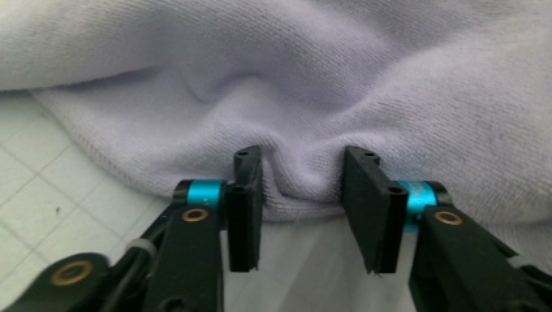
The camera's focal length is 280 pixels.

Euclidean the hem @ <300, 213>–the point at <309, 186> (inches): 0.4
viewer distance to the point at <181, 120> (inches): 4.3
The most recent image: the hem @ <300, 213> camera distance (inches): 3.7
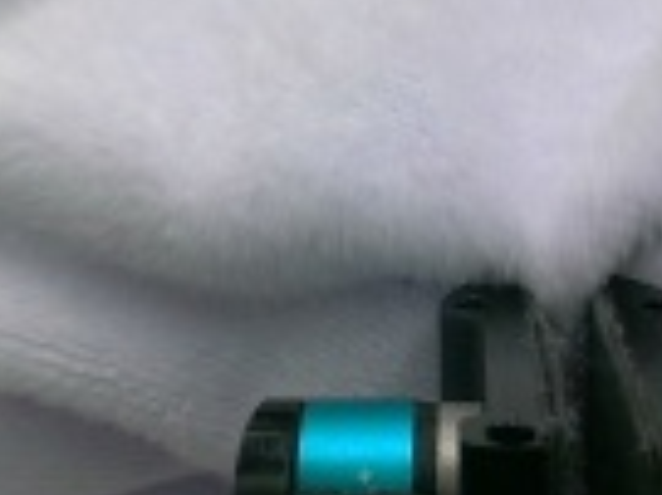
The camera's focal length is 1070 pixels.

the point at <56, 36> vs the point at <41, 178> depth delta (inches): 0.8
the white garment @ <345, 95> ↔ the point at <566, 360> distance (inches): 1.5
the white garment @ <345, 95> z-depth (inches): 4.6
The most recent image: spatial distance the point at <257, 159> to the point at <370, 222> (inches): 0.5
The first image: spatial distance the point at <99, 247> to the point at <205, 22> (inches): 3.5
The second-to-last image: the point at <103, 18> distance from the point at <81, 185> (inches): 2.5
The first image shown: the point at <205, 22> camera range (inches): 3.8
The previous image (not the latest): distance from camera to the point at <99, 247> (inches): 4.0
